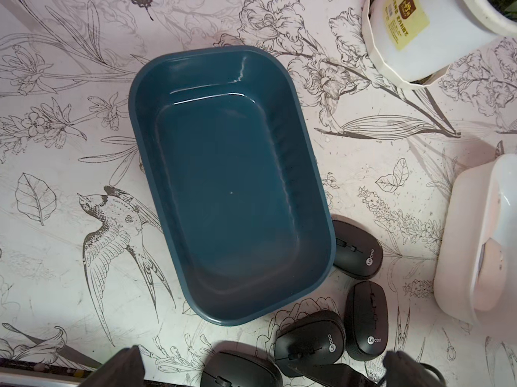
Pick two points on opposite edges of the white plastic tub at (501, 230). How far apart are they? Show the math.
Physical span ≈ 25.4 cm
Edges: (484, 332), (514, 154)
Apparent span = √((514 − 484)² + (332 − 154)²) = 181 px
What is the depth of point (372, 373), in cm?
36.0
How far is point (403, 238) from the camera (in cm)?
38.7
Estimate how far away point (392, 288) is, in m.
0.38
